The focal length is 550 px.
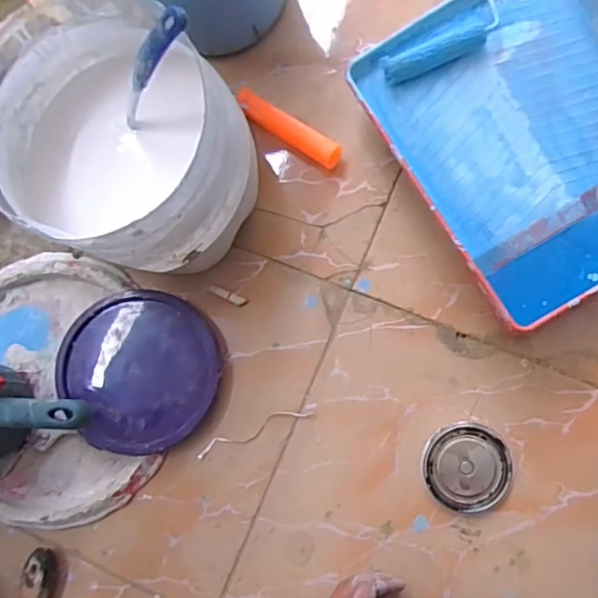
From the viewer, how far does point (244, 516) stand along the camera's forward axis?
0.615 metres

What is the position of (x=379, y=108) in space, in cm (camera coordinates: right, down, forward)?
(9.6, -20.8, 64.8)

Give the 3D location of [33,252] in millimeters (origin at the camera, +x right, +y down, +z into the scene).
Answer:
(-329, -50, 749)

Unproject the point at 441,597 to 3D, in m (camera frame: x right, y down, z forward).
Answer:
(0.154, 0.323, 0.546)

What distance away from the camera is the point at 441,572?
1.815 feet

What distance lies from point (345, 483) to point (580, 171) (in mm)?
430

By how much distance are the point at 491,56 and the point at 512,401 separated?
0.382 metres

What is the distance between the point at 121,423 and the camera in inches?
25.07

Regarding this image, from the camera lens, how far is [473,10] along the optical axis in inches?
25.28

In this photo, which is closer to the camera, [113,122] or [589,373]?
[589,373]

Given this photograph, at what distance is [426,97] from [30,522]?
664 mm

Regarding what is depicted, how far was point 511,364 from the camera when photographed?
1.929ft

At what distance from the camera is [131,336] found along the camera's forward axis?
671 millimetres

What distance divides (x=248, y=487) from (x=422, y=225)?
0.361m

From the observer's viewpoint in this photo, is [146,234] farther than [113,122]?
No

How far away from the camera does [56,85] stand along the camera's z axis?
2.135ft

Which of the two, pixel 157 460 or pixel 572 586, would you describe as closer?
pixel 572 586

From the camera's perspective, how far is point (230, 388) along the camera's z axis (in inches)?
25.50

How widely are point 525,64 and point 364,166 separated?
206 mm

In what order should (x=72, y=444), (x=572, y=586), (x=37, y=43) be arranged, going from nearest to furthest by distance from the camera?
1. (x=572, y=586)
2. (x=37, y=43)
3. (x=72, y=444)

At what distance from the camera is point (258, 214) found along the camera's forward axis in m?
0.684

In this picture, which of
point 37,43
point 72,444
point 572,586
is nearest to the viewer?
point 572,586

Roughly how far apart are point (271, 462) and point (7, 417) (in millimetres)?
266
